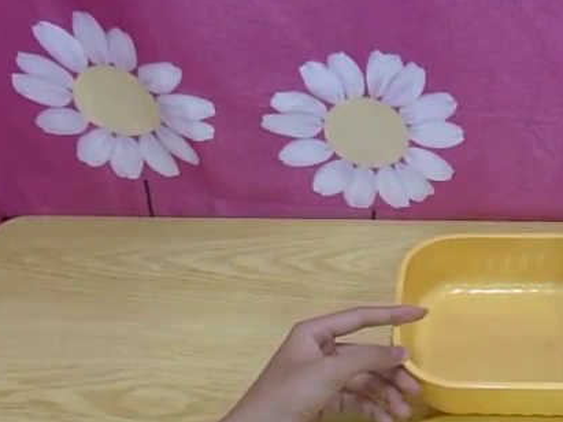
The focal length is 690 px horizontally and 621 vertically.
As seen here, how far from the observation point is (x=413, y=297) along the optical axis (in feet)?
1.934

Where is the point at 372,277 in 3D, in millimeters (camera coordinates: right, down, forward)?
(85, 69, 642)

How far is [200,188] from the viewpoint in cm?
72.0

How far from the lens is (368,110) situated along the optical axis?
2.030ft

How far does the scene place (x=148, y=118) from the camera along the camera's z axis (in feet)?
2.210

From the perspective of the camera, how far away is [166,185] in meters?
0.727

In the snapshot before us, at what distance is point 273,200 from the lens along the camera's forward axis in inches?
27.78

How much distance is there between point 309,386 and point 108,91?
36.4 centimetres

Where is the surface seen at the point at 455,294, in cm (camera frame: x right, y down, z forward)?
(14.8, 8.1, 58.0)

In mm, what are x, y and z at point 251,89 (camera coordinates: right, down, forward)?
(-25, -118, 615)

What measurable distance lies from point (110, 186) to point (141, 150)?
0.063m

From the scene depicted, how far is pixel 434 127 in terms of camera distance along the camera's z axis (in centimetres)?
60.8

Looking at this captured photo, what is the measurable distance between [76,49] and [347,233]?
0.998ft

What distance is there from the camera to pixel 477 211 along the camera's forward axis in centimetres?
67.1

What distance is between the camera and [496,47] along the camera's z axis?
54.7 cm
